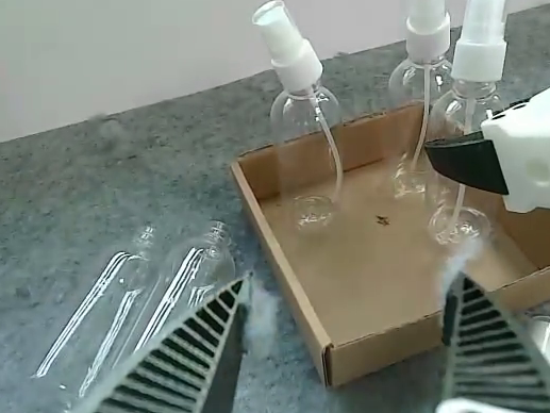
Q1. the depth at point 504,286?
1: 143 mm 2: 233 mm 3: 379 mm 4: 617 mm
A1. 2

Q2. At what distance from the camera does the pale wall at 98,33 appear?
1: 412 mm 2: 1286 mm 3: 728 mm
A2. 1

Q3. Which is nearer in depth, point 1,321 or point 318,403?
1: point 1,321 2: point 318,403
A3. 2

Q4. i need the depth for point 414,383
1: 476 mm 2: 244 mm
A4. 2

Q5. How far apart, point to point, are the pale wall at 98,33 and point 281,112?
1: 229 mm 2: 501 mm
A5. 1

